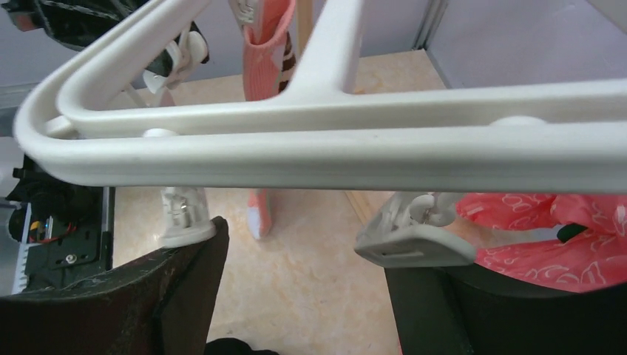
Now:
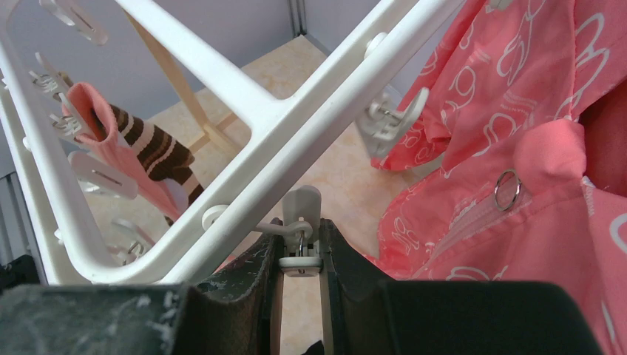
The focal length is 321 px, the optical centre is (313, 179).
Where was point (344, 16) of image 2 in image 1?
[480, 49]
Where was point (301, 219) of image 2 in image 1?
moved
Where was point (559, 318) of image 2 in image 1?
on the gripper
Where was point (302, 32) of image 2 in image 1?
[423, 47]
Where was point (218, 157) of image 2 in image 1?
hidden
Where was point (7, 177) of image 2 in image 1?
hidden
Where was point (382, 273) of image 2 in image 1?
on the gripper
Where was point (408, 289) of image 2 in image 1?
on the gripper
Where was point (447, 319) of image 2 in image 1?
on the gripper
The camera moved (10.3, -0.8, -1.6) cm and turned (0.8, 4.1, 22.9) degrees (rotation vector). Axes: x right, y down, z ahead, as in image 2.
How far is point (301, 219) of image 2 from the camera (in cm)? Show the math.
Match in image 1: it moved, so can't triangulate
Depth ≈ 13.0 cm
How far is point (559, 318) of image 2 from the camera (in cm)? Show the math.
Match in image 1: it moves with the camera, so can't triangulate
Depth ≈ 3.1 cm
